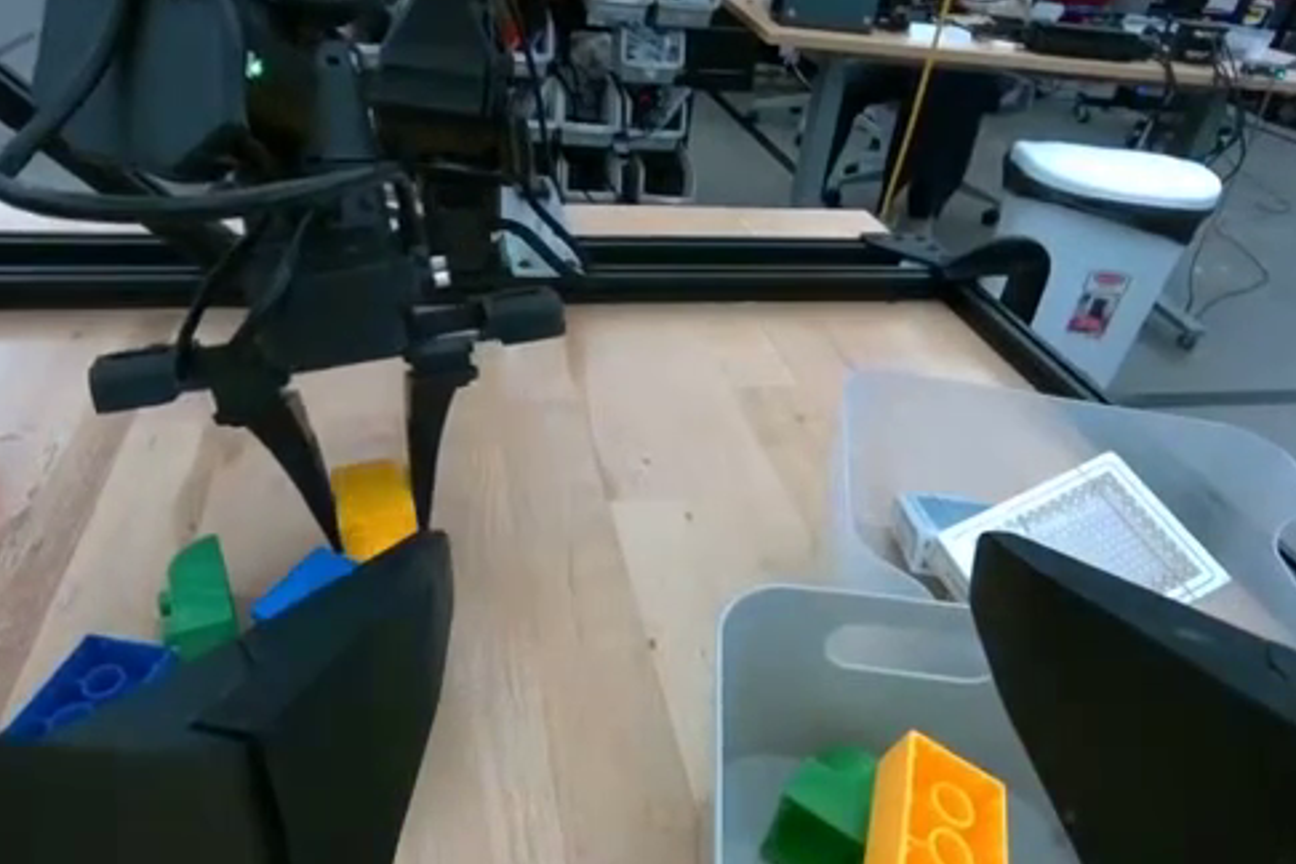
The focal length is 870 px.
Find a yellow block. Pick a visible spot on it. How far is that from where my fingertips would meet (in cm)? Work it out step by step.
Where the fingertips would meet: pixel (718, 568), depth ≈ 10.9 cm
Yellow block: pixel (372, 484), depth ≈ 36.6 cm
Forward = object depth − fingertip depth = 36.6 − 10.9 = 25.7 cm
Right of the fingertips ≈ -12.2 cm
Down from the fingertips ≈ 0.8 cm
Distance = √(forward² + right² + down²) = √(25.7² + (-12.2)² + 0.8²) = 28.5 cm
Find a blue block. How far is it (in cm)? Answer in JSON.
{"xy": [110, 665], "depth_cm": 28.9}
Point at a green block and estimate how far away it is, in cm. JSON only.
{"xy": [817, 841], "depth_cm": 25.9}
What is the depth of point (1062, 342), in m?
2.050
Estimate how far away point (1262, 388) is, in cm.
242.6
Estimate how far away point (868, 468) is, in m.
0.414
